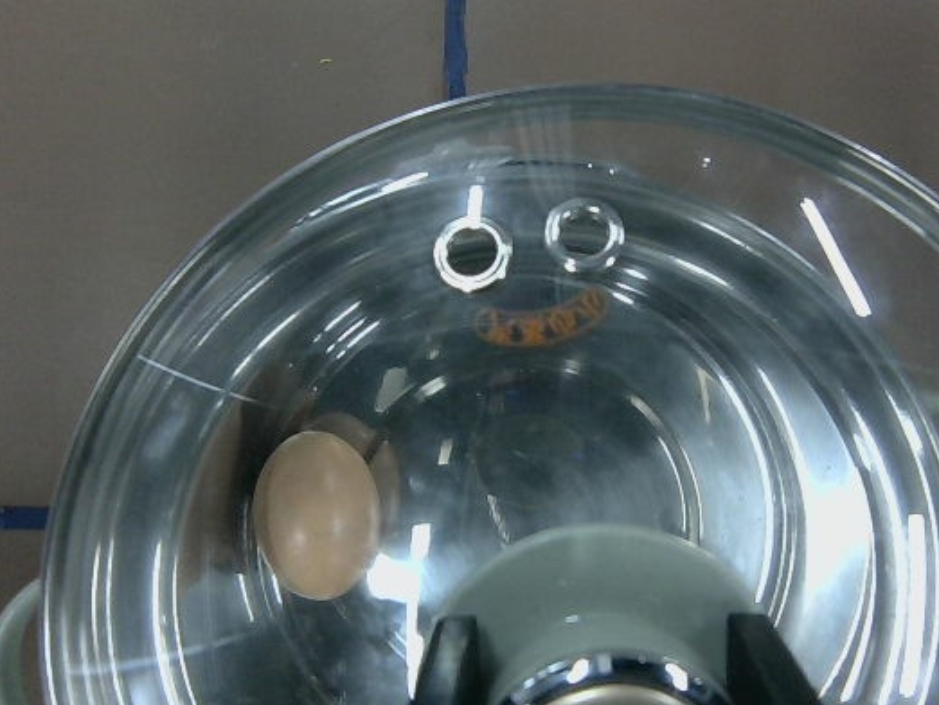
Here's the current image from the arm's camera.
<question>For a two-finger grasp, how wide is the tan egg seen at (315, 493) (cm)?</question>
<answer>3.8</answer>
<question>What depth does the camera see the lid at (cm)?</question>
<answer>24.1</answer>
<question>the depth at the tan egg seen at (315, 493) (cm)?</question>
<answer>24.8</answer>
